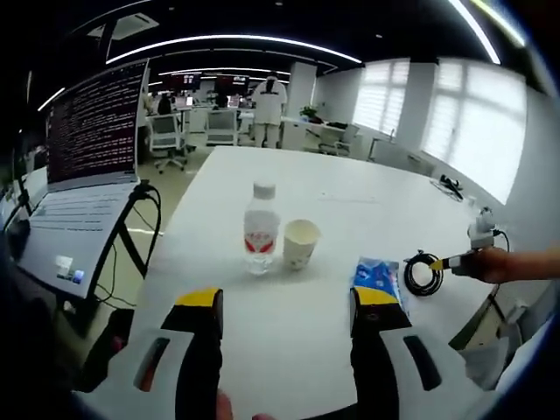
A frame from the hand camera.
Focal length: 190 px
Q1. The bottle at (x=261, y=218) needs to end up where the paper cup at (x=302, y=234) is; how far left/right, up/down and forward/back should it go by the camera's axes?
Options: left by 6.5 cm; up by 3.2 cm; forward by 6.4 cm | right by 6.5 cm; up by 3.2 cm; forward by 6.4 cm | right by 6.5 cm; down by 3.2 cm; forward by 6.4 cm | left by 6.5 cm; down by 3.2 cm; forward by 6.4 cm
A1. right by 6.5 cm; down by 3.2 cm; forward by 6.4 cm

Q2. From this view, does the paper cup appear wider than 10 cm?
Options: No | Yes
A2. No

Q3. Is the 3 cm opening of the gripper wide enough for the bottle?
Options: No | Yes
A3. No

